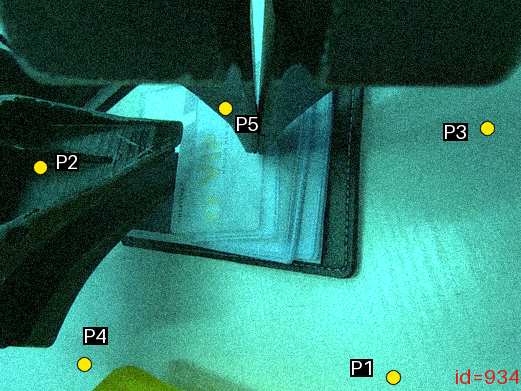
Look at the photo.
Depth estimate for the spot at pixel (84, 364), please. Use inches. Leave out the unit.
9.0

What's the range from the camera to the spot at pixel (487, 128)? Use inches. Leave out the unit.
4.3

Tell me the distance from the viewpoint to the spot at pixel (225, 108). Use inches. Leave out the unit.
3.6

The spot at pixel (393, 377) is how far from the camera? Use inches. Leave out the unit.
4.5

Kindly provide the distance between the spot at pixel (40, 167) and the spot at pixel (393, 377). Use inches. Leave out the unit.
6.5

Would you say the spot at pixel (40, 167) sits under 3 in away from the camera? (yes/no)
no

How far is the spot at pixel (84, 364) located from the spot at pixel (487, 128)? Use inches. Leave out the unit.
10.4

